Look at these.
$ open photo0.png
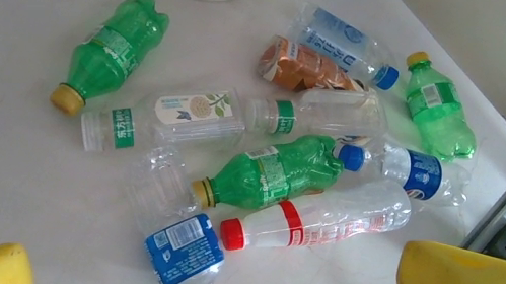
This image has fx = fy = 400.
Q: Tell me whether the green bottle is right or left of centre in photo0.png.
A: left
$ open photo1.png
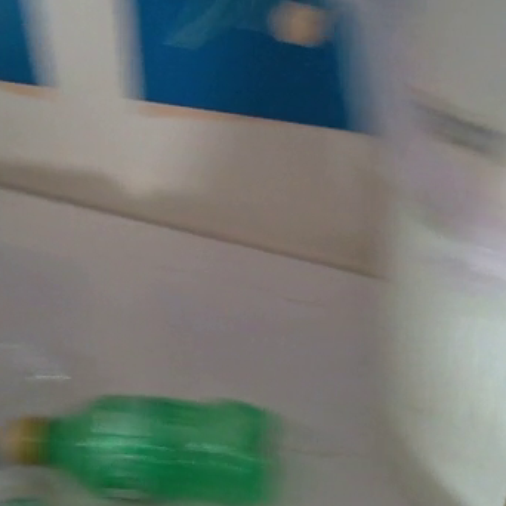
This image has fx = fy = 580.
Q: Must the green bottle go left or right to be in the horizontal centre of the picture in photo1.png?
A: right
